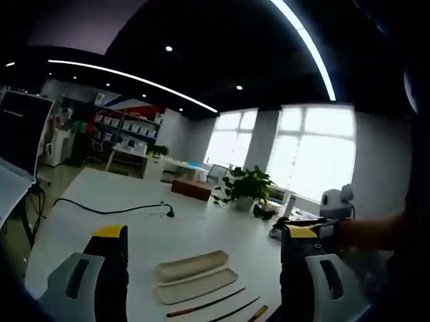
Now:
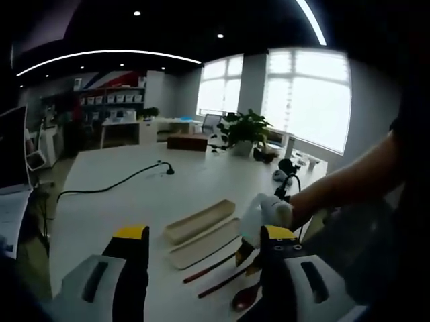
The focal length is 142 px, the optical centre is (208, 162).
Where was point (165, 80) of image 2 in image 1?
[180, 122]
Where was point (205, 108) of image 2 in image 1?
[213, 157]
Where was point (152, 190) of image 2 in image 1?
[150, 227]
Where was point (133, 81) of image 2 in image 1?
[150, 115]
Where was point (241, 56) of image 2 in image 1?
[255, 110]
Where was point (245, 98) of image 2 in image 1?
[253, 154]
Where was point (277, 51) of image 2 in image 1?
[289, 108]
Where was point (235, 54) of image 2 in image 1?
[250, 107]
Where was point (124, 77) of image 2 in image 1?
[143, 108]
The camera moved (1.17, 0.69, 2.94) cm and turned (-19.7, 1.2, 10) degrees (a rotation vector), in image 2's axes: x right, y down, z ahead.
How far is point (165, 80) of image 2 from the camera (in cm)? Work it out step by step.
In image 1: (180, 122)
Lens distortion: too large to triangulate
Depth ≈ 512.8 cm
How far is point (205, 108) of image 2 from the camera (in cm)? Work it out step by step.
In image 1: (213, 157)
Lens distortion: small
Corrected for the turn = (213, 157) rotated by (19.7, -1.2, -10) degrees = (205, 105)
Parallax in y = 105 − 108 = -3 px, too small to triangulate
Depth ≈ 428.4 cm
